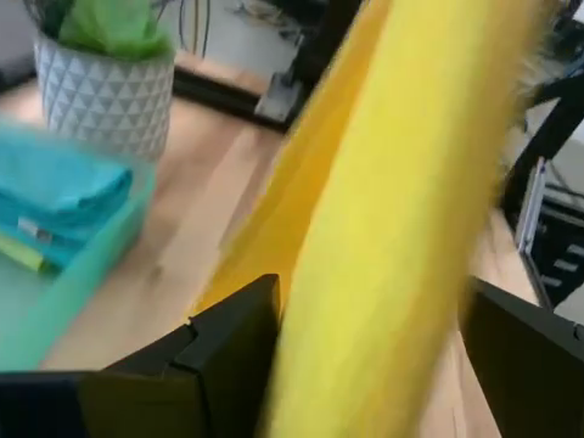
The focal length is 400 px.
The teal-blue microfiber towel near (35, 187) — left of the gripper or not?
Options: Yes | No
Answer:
Yes
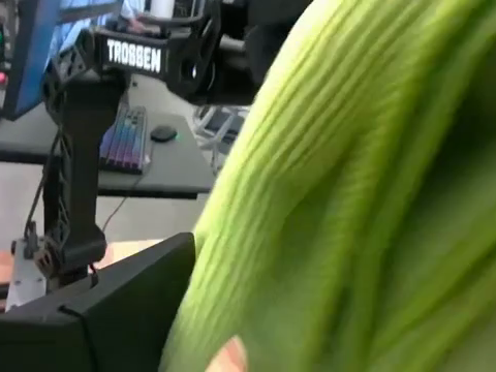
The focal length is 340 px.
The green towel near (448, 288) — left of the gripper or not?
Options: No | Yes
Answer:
No
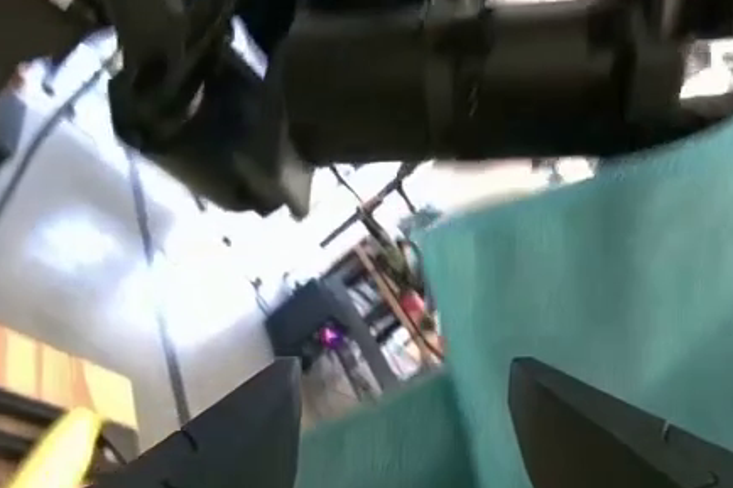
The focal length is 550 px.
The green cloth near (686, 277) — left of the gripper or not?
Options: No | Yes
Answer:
No
